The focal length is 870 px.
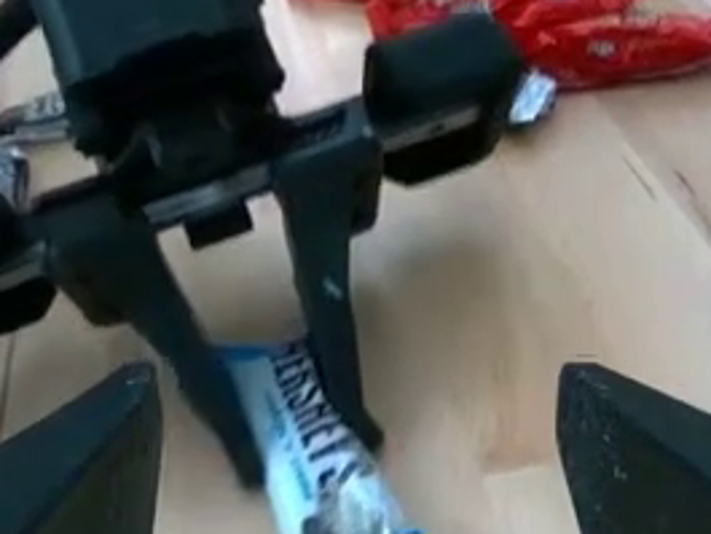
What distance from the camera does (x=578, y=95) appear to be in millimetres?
341

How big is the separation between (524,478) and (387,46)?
0.12 meters

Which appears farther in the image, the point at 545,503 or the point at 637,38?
the point at 637,38

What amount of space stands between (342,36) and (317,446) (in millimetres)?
237

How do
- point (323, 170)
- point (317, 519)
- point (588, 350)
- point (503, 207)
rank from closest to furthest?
point (317, 519) < point (323, 170) < point (588, 350) < point (503, 207)

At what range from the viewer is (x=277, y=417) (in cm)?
23.0

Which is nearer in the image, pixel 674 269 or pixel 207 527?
pixel 207 527

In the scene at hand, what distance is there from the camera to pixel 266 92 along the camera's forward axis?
23.5 centimetres

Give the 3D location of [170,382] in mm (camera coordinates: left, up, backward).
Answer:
(56, -34, -258)

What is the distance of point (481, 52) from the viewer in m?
0.24

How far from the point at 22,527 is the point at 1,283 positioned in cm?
19.1

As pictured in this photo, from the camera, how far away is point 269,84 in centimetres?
23.4

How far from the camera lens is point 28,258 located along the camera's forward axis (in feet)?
0.76

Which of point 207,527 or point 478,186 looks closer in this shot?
point 207,527

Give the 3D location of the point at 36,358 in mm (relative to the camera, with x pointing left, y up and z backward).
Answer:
(103, -29, -272)

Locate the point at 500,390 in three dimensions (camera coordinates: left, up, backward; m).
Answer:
(-0.039, -0.034, -0.242)

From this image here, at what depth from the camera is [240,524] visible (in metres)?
0.22

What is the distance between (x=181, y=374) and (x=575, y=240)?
0.439 feet

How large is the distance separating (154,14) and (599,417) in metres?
0.13

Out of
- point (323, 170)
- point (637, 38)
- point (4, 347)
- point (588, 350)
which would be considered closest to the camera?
point (323, 170)

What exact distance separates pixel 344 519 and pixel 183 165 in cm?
10.0

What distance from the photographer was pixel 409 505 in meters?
0.22

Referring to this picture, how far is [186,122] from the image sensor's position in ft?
0.74
